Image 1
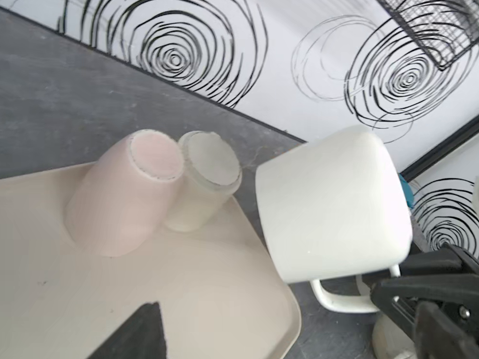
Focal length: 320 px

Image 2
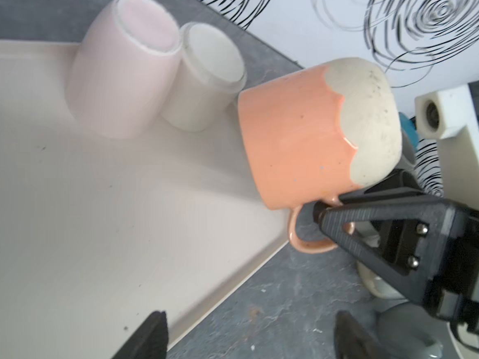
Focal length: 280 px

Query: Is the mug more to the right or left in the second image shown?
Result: right
